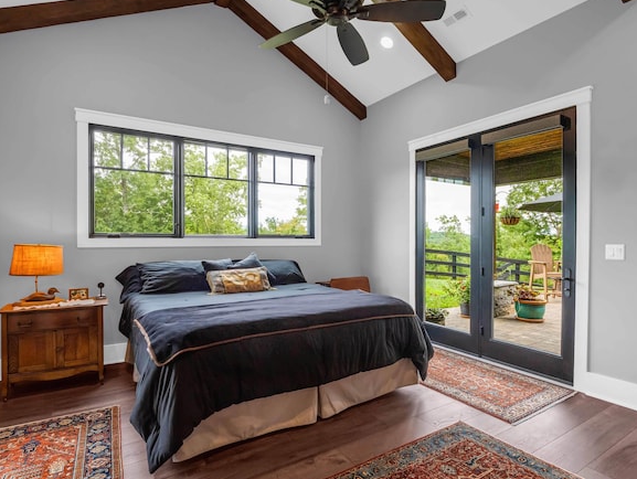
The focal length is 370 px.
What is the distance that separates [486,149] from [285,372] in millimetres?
3024

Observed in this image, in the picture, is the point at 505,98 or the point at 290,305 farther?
the point at 505,98

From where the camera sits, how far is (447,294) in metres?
4.27

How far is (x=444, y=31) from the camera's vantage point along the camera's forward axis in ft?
12.5

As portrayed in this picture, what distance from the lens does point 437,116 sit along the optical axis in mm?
4292

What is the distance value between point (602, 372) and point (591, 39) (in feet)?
8.68

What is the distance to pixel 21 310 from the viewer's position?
2.83 m

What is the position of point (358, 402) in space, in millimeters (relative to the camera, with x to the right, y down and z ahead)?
(286, 1167, 2624)

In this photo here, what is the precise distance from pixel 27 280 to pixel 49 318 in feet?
2.42

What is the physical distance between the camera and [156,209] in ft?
13.3

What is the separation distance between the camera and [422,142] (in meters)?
4.49

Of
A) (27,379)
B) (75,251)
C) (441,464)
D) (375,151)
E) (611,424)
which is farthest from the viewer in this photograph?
(375,151)

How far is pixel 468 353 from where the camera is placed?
3929 millimetres

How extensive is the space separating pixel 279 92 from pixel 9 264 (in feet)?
11.2

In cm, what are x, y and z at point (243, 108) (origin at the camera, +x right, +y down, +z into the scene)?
(-90, -157, 453)

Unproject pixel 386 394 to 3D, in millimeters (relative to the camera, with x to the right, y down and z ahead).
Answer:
(538, 1216, 2869)

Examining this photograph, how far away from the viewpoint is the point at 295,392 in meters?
2.36

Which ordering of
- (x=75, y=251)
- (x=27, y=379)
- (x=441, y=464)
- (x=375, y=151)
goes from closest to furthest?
(x=441, y=464)
(x=27, y=379)
(x=75, y=251)
(x=375, y=151)

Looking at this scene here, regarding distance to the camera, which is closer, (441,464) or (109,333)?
(441,464)

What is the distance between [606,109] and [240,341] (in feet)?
10.5

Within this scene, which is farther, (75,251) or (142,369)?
(75,251)

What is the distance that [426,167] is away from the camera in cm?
451

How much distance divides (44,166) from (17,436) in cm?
232
